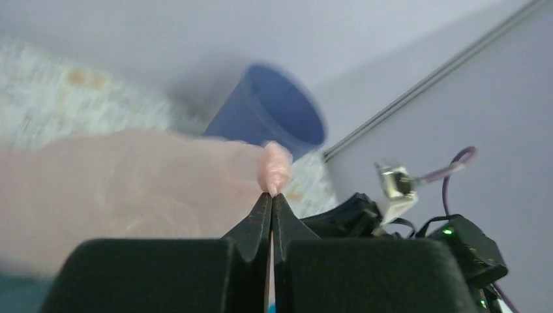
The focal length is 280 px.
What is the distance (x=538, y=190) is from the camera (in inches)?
27.33

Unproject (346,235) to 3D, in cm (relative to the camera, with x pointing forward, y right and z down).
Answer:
(31.7, 7.8, 8.6)

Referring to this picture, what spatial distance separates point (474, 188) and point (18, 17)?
1.171 metres

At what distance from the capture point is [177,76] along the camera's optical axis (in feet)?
2.468

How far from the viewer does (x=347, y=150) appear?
3.821ft

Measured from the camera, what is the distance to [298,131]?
0.732 metres

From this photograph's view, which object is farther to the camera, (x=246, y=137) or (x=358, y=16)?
(x=358, y=16)

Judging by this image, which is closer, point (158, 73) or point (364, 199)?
point (364, 199)

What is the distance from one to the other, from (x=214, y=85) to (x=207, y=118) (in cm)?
10.2

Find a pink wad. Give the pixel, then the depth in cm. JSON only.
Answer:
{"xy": [274, 170], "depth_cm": 15.0}

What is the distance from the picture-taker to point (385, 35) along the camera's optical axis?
0.787 m

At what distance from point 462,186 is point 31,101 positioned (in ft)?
3.537

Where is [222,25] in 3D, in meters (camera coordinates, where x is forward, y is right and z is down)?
(0.664, -0.131, -0.318)

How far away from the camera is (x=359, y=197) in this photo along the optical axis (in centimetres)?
34.1

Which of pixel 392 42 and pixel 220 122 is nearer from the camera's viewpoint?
pixel 220 122

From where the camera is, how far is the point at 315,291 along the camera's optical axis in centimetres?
3.0

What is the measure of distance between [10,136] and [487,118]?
112.9cm

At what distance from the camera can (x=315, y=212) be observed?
939mm
